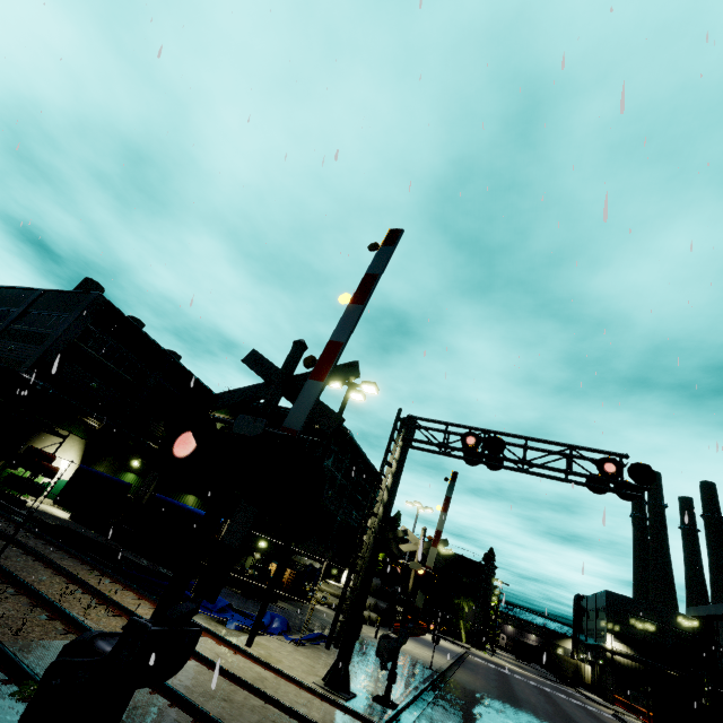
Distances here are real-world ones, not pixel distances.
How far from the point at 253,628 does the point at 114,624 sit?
13.5ft

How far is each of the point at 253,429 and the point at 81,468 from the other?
65.1 feet

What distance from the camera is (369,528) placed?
12.9 m

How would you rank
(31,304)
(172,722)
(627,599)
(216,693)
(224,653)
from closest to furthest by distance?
(172,722) → (216,693) → (224,653) → (31,304) → (627,599)

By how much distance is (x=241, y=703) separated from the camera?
24.3ft

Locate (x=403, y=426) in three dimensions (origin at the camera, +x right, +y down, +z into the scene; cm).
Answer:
(170, 261, 1454)

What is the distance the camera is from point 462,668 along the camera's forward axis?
29.1 meters

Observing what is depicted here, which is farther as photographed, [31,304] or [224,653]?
[31,304]

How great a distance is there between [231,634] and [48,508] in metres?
21.9

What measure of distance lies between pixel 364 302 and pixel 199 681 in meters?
8.73

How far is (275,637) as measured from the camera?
13617 mm

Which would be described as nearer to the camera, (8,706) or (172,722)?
(8,706)

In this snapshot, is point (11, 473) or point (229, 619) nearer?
point (229, 619)

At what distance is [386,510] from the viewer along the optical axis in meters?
12.7

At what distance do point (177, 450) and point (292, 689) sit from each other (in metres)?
9.02

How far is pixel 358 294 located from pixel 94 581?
1374cm

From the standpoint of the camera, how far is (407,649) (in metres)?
25.1

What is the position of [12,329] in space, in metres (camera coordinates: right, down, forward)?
(-29.04, -2.68, 30.12)

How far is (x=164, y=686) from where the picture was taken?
6.55m

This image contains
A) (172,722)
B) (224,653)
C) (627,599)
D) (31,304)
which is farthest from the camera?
(627,599)

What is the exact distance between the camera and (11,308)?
32.5 metres

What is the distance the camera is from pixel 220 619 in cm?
1382

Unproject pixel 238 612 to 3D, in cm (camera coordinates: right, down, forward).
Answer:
(-519, 1064, 1530)
